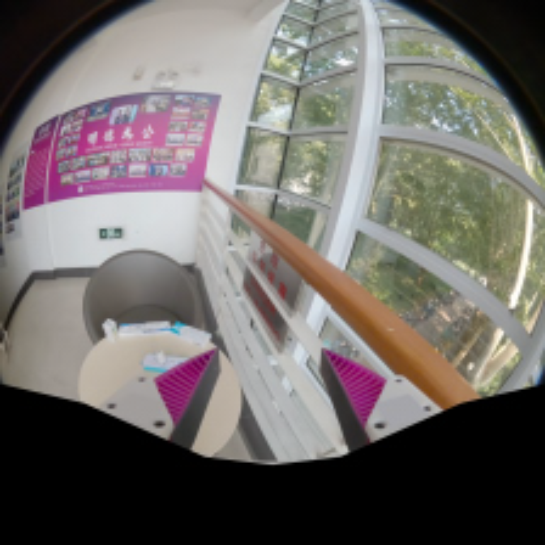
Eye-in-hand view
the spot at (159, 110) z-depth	1.494 meters.
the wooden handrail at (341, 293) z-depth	0.380 meters.
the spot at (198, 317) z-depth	1.210 meters.
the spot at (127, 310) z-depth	1.182 meters.
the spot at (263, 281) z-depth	0.757 meters.
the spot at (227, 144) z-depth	2.056 meters.
